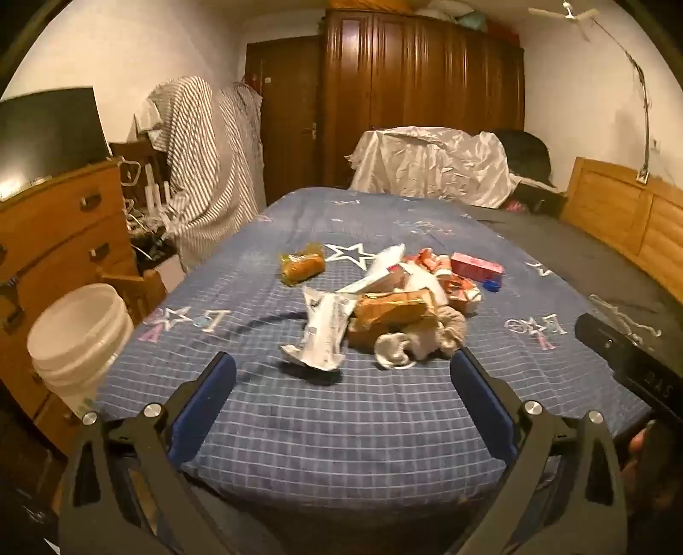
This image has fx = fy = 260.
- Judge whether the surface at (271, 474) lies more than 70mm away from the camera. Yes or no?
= Yes
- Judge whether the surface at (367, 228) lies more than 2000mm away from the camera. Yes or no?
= No
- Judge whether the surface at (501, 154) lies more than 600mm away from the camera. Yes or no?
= Yes
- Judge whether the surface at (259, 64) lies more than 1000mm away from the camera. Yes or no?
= Yes
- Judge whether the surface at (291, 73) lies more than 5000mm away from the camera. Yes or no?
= No
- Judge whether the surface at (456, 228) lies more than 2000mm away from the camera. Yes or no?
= No
